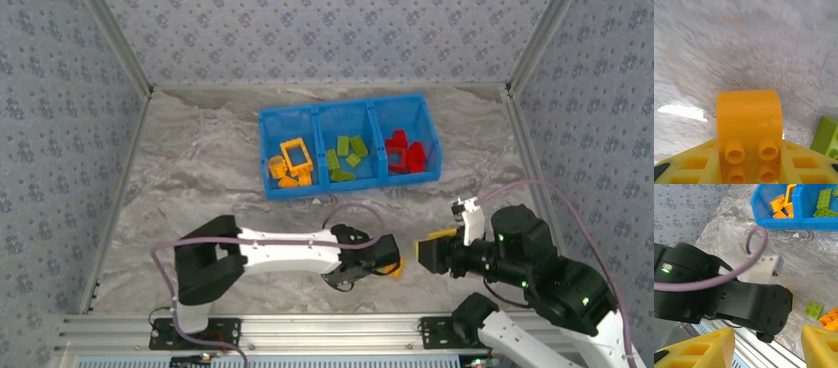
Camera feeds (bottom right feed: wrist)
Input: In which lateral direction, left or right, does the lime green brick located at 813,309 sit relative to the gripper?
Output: right
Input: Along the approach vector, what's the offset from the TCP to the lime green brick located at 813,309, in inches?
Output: 7.8
